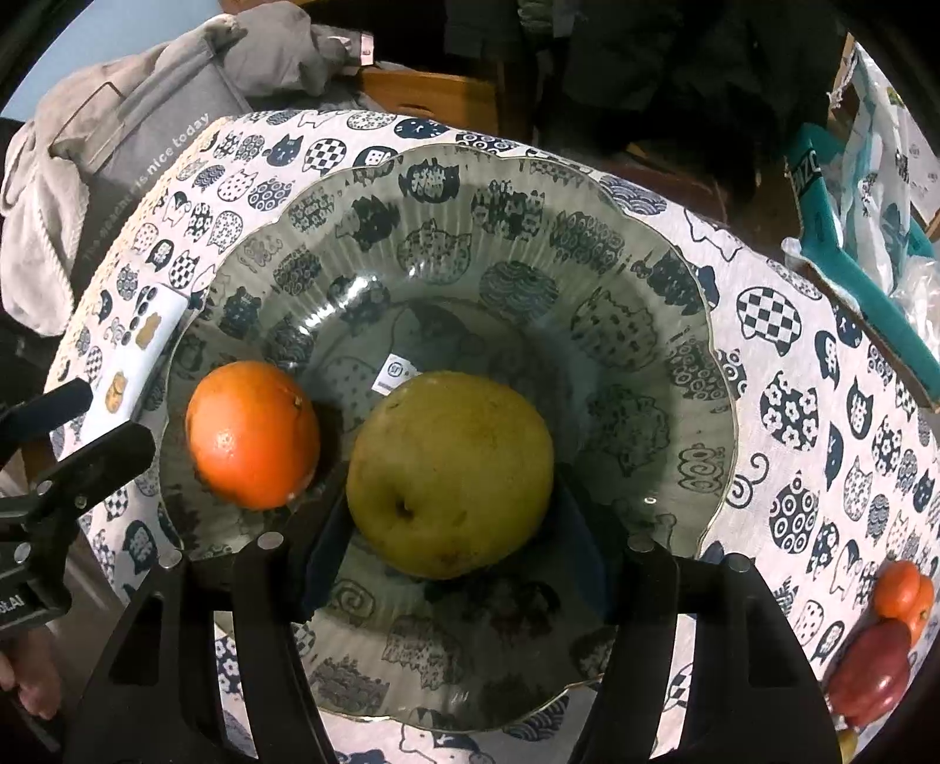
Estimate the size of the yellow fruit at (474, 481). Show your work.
True size ≈ 5.6 cm
Edge pixels: (351, 457), (549, 496)
Apparent size = √((549 - 351)² + (496 - 457)²) = 202 px
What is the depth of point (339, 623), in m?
0.143
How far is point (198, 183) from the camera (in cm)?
24.7
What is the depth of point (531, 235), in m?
0.176
